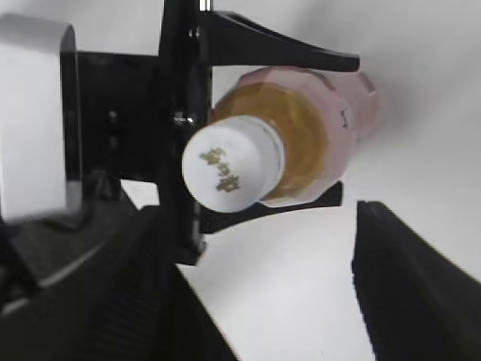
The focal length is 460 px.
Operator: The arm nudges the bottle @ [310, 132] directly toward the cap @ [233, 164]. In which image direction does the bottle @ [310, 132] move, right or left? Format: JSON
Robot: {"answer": "left"}
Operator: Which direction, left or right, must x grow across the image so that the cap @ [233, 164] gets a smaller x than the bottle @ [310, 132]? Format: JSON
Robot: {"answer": "right"}
